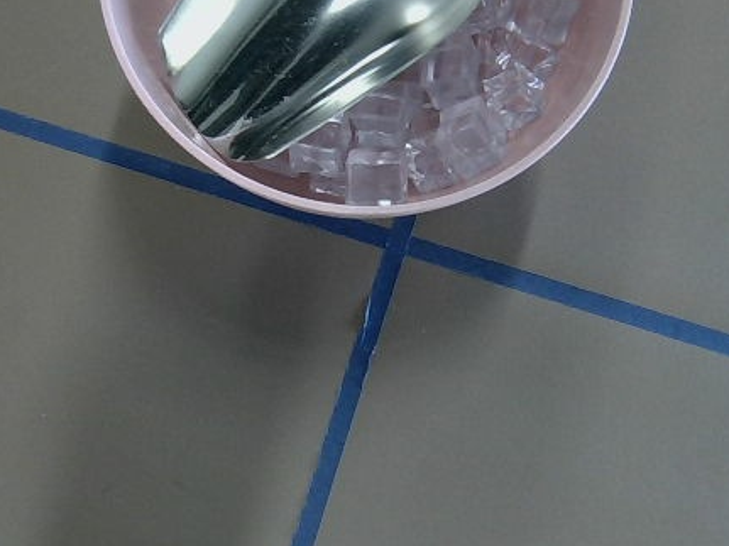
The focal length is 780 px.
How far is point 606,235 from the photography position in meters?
0.385

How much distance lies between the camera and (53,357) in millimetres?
361

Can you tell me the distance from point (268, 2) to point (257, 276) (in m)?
0.125

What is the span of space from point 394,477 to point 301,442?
0.046 m

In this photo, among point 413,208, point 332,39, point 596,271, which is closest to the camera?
point 413,208

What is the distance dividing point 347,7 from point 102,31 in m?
0.142

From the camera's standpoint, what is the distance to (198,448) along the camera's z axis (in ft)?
1.179

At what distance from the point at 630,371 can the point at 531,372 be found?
4.6 centimetres

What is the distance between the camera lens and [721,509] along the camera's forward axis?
0.370 metres

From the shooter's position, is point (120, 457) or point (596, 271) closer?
point (120, 457)

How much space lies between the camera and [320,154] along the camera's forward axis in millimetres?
331

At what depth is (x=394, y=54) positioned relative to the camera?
31.3cm

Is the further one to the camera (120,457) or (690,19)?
(690,19)

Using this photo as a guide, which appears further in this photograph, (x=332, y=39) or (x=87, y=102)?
(x=87, y=102)

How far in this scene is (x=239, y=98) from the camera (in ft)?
1.049

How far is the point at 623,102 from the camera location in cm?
39.5

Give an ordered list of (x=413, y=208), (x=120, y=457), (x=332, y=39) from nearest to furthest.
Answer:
(x=413, y=208), (x=332, y=39), (x=120, y=457)

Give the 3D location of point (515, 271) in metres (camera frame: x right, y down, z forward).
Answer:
(0.072, -0.001, 0.380)

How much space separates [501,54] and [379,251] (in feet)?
0.341

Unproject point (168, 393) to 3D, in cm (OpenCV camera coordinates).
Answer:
(-9.2, 5.6, 36.2)

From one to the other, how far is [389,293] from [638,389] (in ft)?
0.411

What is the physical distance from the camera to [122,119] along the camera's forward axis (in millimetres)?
379

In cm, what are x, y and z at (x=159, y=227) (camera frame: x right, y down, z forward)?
(-9.9, -2.2, 37.3)
